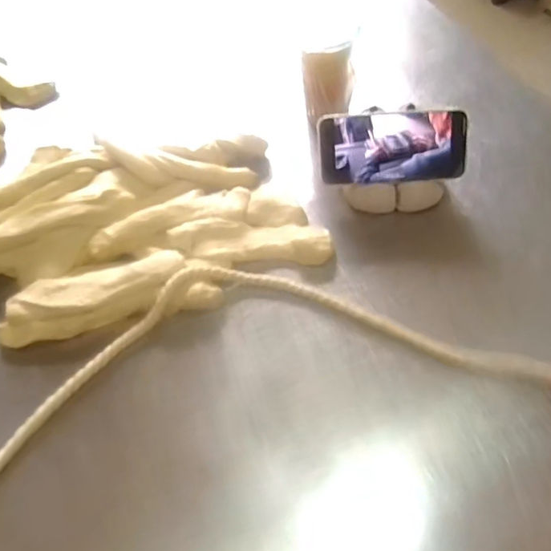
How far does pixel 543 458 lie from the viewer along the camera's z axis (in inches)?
16.55

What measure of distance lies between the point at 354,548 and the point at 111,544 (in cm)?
18.4

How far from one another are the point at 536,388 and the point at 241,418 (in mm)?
257

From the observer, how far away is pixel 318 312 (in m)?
0.511

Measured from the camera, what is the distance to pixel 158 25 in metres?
0.921

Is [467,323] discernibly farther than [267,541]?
Yes

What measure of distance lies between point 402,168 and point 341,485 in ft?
1.086

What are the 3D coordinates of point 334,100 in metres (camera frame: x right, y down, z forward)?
(0.072, -0.209, 0.633)

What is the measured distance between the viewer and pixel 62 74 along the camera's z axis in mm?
815

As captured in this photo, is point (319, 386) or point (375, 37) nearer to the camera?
point (319, 386)

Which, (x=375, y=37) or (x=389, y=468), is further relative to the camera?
(x=375, y=37)

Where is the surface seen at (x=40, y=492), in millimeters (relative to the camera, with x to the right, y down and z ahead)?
(-186, 173, 430)

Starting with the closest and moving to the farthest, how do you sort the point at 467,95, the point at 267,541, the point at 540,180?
the point at 267,541 → the point at 540,180 → the point at 467,95

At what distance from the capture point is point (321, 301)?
0.513 meters

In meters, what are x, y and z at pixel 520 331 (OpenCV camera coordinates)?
(0.230, 0.053, 0.487)

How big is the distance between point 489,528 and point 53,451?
35.5 cm

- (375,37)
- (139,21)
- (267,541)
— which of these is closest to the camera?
(267,541)

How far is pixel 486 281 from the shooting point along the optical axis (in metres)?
0.530

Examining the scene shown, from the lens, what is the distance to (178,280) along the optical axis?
1.676 feet

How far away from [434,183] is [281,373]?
26.8 centimetres

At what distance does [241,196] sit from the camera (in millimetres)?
589

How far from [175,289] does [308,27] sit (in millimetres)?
562

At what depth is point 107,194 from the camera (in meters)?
0.570
